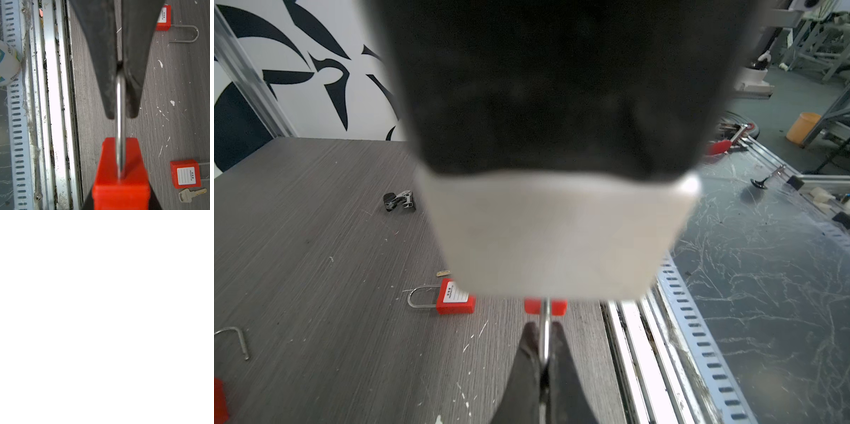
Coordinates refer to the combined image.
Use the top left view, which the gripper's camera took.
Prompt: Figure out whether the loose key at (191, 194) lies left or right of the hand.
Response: right

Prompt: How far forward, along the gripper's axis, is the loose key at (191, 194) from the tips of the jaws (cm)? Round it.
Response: 10

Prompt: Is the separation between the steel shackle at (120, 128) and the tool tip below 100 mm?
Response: yes

